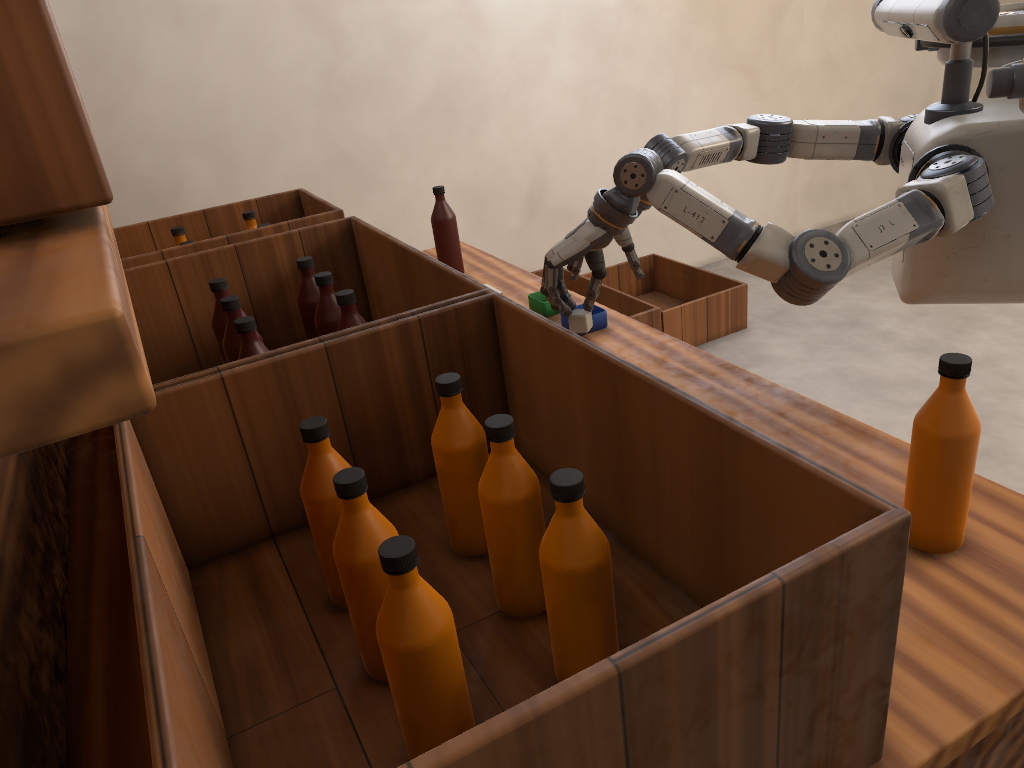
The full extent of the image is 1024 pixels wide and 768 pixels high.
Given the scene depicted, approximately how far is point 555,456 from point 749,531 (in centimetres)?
41.0

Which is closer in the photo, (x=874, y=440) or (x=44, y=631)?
(x=44, y=631)

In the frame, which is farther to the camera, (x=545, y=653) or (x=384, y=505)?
(x=384, y=505)

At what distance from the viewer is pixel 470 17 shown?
3.381 meters

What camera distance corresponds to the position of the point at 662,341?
63.67 inches

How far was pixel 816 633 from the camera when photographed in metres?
0.588

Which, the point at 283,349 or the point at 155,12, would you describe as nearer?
the point at 283,349

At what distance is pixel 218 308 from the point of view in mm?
1486

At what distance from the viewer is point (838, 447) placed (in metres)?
1.185

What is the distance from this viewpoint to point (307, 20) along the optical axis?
3086mm

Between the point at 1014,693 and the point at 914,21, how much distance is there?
0.904 metres

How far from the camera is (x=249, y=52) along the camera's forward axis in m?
3.028

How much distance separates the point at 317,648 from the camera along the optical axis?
0.917m

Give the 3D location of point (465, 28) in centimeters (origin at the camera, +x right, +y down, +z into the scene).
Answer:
(-20.3, -155.1, 338.7)

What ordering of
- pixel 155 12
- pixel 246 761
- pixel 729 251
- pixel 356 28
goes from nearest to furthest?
pixel 246 761 → pixel 729 251 → pixel 155 12 → pixel 356 28

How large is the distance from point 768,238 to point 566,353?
0.301m

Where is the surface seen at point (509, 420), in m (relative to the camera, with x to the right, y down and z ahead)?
(-0.003, 0.039, 0.837)

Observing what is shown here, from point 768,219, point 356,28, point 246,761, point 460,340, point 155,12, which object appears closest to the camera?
point 246,761

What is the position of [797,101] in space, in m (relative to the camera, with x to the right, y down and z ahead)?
(1.617, -1.600, 4.398)

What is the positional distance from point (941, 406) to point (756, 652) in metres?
0.479

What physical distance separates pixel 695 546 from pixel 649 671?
0.378 meters

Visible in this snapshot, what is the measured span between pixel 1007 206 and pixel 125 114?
2898 mm

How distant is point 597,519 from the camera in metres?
1.073
